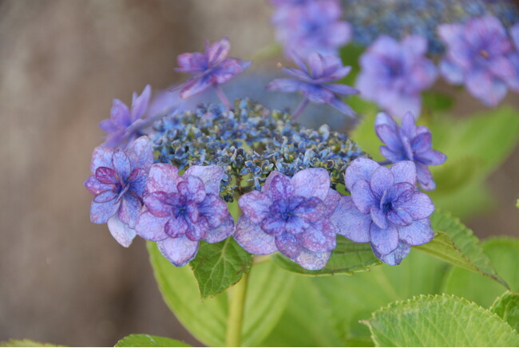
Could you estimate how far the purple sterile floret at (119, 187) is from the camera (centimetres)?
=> Depth: 34.3 centimetres.
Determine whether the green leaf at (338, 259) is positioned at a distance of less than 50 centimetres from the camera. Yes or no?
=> Yes
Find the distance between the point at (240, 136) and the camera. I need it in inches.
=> Estimated at 14.6 inches.
